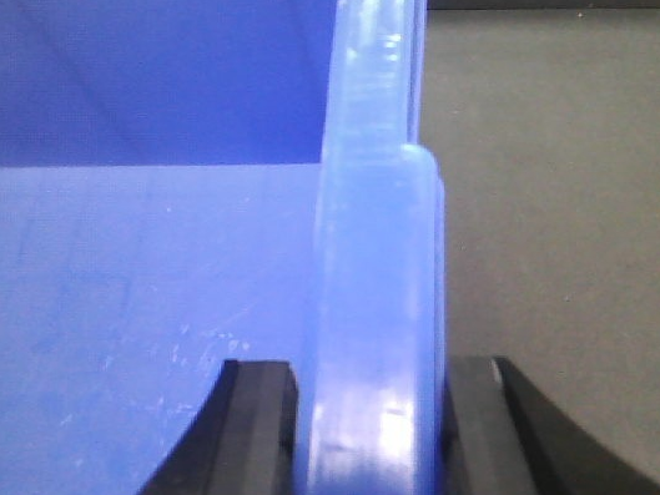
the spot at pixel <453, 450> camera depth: 9.1 cm
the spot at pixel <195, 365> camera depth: 28.1 cm
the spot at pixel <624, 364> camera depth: 51.9 cm
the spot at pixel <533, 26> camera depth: 78.7 cm
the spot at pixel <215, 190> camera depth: 32.3 cm
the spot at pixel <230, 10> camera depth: 22.4 cm
